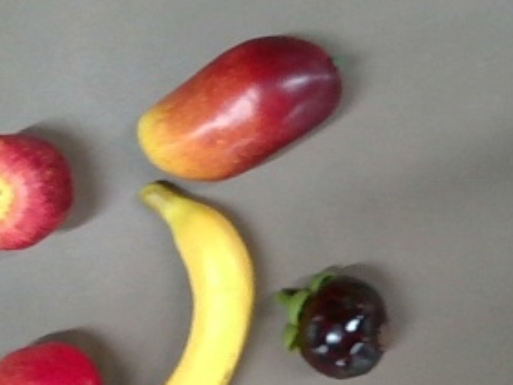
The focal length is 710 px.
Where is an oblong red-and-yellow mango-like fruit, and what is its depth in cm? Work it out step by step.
Position in the image: (240, 106)
Opposite edges: (153, 163), (326, 55)
Size in pixels = √((326 − 153)² + (163 − 55)²) = 204 px
Physical size ≈ 11.7 cm
Depth = focal length × physical size / size in pixels = 710 × 11.7 / 204 = 40.7 cm
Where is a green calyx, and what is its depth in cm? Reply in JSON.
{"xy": [296, 305], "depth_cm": 43.2}
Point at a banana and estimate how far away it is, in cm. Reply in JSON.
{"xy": [196, 332], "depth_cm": 44.0}
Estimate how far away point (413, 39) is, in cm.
42.4
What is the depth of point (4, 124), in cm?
46.0
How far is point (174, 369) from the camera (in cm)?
48.2
